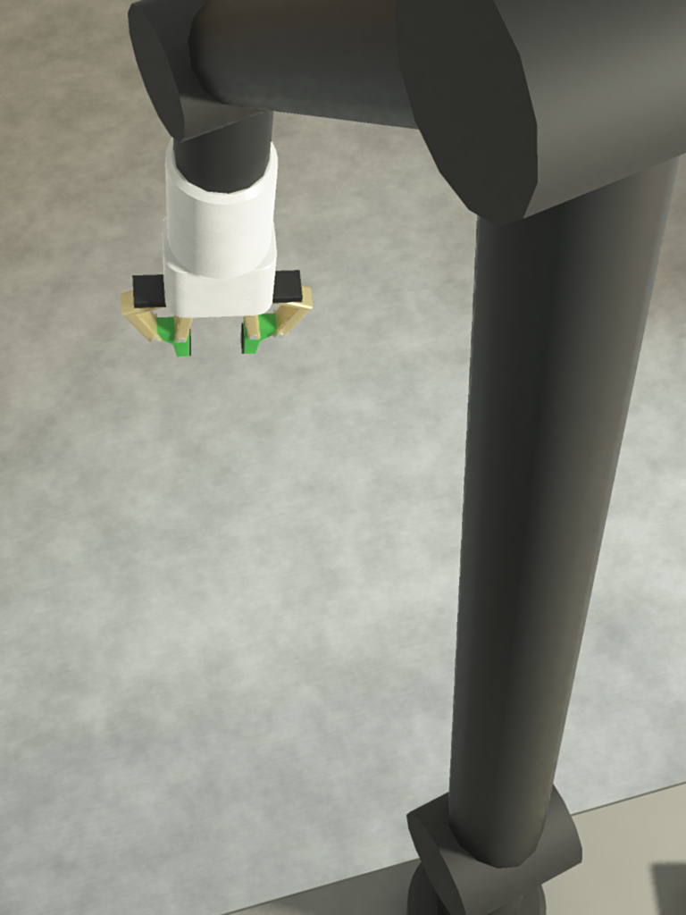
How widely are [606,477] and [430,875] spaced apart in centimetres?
34.4

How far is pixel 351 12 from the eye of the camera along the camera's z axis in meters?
0.367

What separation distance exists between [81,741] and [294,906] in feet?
3.022

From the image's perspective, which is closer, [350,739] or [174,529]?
[350,739]

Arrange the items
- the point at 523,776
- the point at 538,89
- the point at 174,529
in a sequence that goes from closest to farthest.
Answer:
the point at 538,89
the point at 523,776
the point at 174,529

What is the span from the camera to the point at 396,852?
5.155ft

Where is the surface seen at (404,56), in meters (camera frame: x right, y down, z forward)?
(0.014, -0.090, 0.301)

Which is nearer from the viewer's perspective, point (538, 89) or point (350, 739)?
point (538, 89)

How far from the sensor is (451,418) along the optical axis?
1917 mm

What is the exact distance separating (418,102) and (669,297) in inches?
71.14

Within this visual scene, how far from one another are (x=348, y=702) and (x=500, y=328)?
4.531 ft

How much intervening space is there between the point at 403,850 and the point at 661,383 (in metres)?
0.787

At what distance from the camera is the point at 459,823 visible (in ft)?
1.987

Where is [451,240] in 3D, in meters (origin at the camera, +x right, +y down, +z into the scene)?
(0.171, -0.342, 2.108)

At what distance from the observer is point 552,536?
0.402 m

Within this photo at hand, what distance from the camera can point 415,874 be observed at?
2.502 feet

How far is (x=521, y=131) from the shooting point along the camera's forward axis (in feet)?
0.865

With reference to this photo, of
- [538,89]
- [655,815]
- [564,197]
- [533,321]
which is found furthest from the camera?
[655,815]

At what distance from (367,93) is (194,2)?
21.4cm

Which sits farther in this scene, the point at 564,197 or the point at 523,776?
the point at 523,776

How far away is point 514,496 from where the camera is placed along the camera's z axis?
1.273 feet

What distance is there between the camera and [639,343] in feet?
1.162

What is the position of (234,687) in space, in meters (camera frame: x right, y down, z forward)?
(-0.137, 0.291, 1.690)
